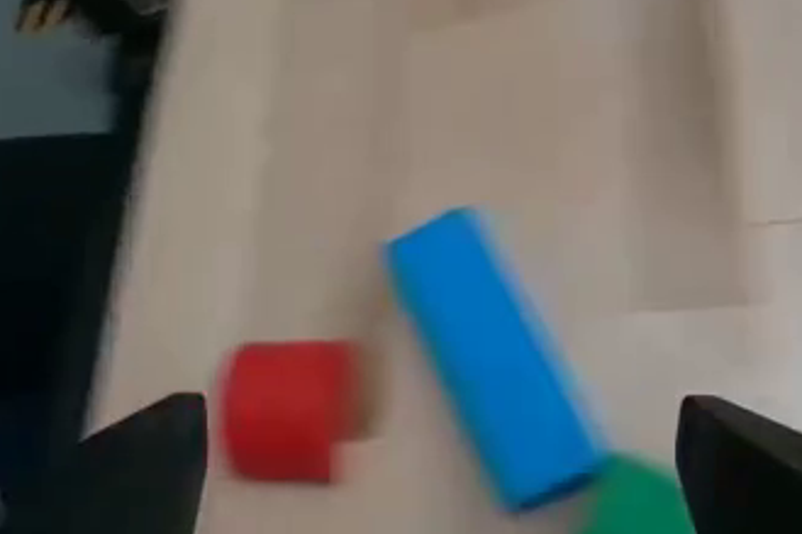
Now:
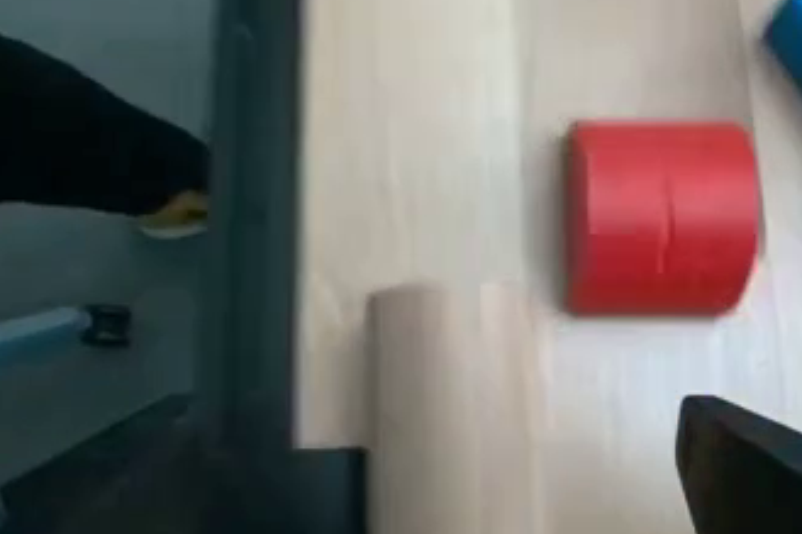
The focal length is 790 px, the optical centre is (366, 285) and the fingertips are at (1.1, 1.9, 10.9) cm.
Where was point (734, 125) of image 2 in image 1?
[346, 344]
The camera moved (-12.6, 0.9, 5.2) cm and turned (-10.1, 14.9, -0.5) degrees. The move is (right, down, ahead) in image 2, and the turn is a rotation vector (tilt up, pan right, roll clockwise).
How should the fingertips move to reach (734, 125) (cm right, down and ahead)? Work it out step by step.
Match in image 1: (346, 344)
Lens distortion: small
Without the rotation = (346, 344) rotated by (10.1, -14.9, 0.5) degrees = (133, 202)
Shift in x = 133 − 734 = -601 px
Pixels from centre = 133 − 366 = -233 px
Depth = (focal length × move right − pixels from centre × move ahead) ÷ shift = (790 × (-12.6) − (-233) × 5.2) ÷ (-601) = (-9954 − (-1211.6)) ÷ (-601) = -8742.4 ÷ (-601) = 14.5 cm
Right of the camera = (x − centre x) × depth ÷ focal length = (734 − 366) × 14.5 ÷ 790 = 6.8 cm
Down from the camera = (y − centre y) × depth ÷ focal length = (125 − 285) × 14.5 ÷ 790 = -2.9 cm
Offset = (right, down, depth) − fingertips = (6.8, -2.9, 14.5) − (1.1, 1.9, 10.9) = (5.7, -4.8, 3.6) cm
Between the fingers? no
